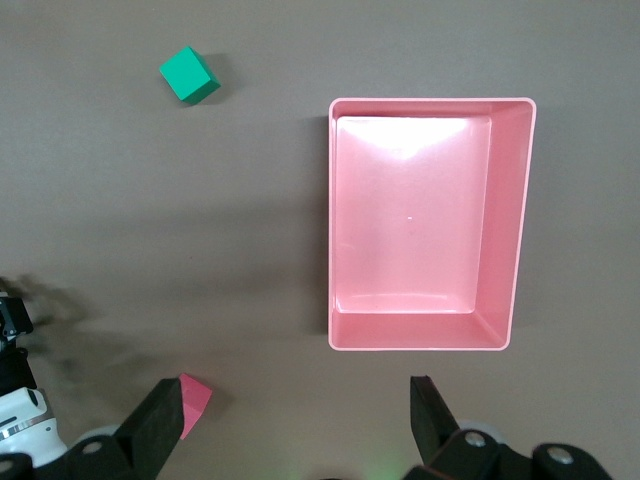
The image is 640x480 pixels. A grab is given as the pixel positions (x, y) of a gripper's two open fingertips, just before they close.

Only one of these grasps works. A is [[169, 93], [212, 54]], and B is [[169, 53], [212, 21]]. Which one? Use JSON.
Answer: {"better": "A", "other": "slips"}

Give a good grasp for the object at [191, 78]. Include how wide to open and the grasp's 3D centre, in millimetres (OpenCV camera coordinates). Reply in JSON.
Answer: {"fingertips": [[172, 93], [214, 62]], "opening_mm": 71, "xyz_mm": [-173, -220, 515]}

